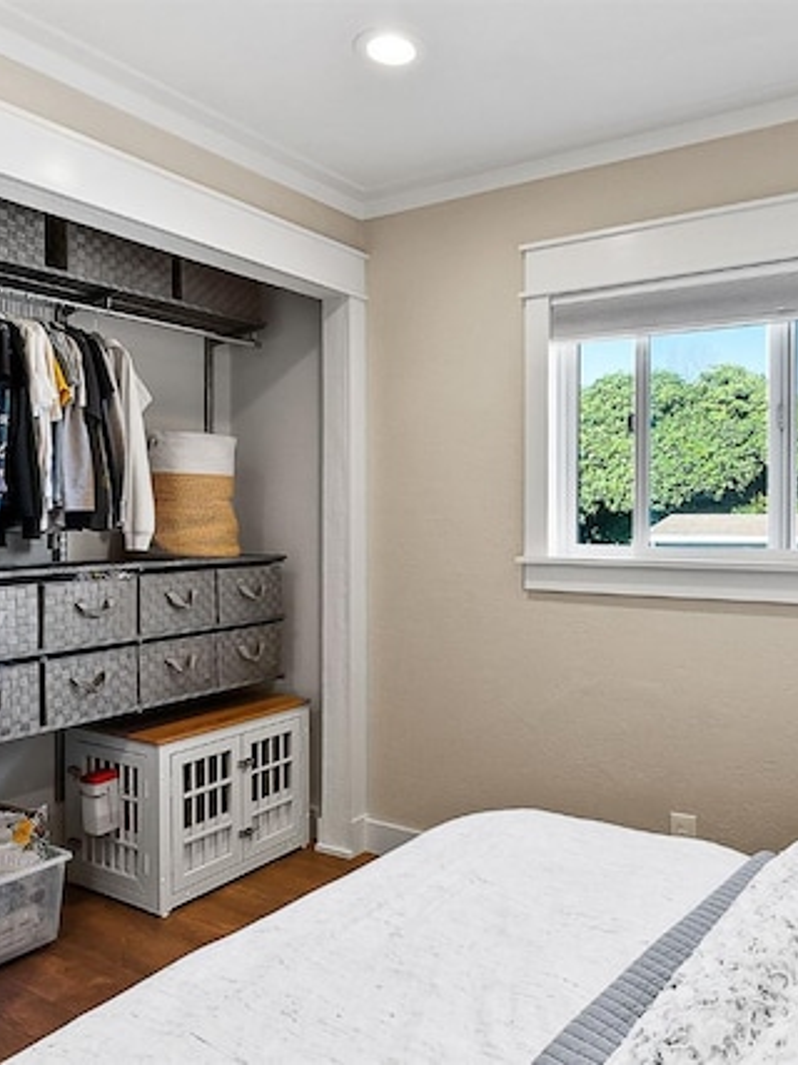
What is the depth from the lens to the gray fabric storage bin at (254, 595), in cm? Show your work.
Opposite edges: (217, 595), (283, 595)
Actual size across the view: about 25.6 cm
Apparent size = 283 - 217 = 66 px
Focal length: about 880 px
Distance from the camera = focal length * actual size / apparent size = 880 * 25.6 / 66 = 341.3 cm
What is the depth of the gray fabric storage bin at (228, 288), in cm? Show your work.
Opposite edges: (181, 280), (265, 306)
Actual size across the view: about 35.5 cm
Apparent size = sqrt((265 - 181)^2 + (306 - 280)^2) = 88 px
Distance from the camera = focal length * actual size / apparent size = 880 * 35.5 / 88 = 355.0 cm
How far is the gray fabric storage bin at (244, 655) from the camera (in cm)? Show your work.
Opposite edges: (217, 655), (281, 655)
Actual size across the view: about 24.7 cm
Apparent size = 281 - 217 = 64 px
Distance from the camera = focal length * actual size / apparent size = 880 * 24.7 / 64 = 339.6 cm
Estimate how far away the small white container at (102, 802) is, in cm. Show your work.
Opposite edges: (98, 769), (103, 836)
Actual size across the view: about 22.8 cm
Apparent size = sqrt((103 - 98)^2 + (836 - 769)^2) = 67 px
Distance from the camera = focal length * actual size / apparent size = 880 * 22.8 / 67 = 299.5 cm
